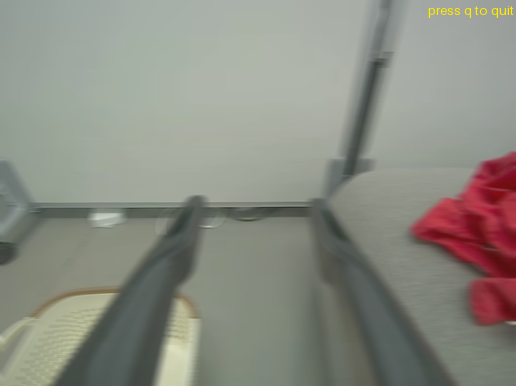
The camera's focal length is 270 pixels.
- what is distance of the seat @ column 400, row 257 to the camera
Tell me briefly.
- 298mm, roughly.
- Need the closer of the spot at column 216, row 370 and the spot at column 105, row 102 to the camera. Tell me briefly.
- The closer one is the spot at column 216, row 370.
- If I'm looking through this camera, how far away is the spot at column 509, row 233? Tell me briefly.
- Depth: 230mm.
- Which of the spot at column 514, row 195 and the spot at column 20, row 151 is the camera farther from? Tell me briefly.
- The more distant is the spot at column 20, row 151.
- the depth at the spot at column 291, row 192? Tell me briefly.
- 791mm from the camera.
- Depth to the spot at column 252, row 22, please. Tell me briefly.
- Estimated at 533mm.
